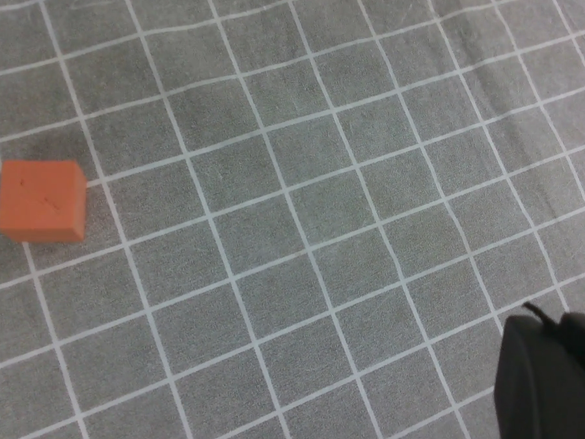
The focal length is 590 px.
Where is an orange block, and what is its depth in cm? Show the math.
Pixel: (41, 200)
Edge pixels: (42, 242), (43, 160)
Size in the image = sqrt((43 - 42)^2 + (242 - 160)^2) = 82 px
True size ≈ 4.3 cm
Distance = focal length * true size / size in the image = 590 * 4.3 / 82 = 30.9 cm
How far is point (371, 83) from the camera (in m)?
0.396
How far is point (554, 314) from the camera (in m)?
0.381
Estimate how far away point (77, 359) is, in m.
0.307
